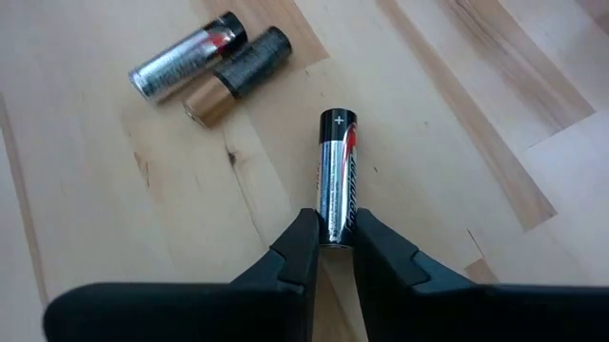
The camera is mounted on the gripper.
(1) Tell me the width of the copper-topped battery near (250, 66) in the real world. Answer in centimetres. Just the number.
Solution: 1.3
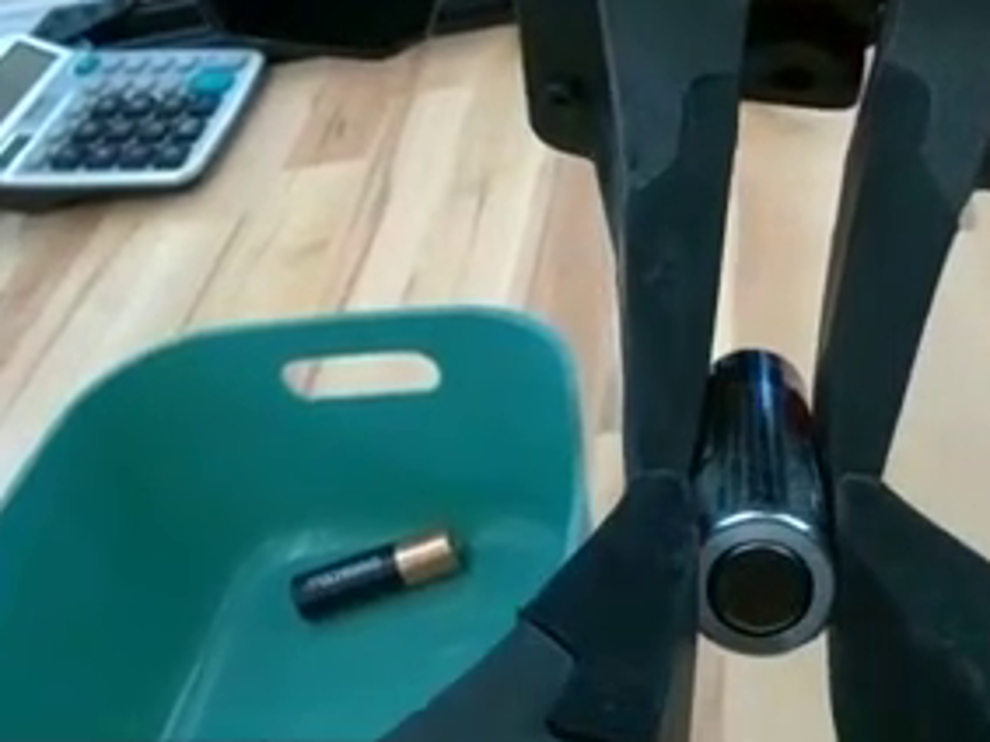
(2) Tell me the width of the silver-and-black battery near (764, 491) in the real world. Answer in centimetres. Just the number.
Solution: 1.2
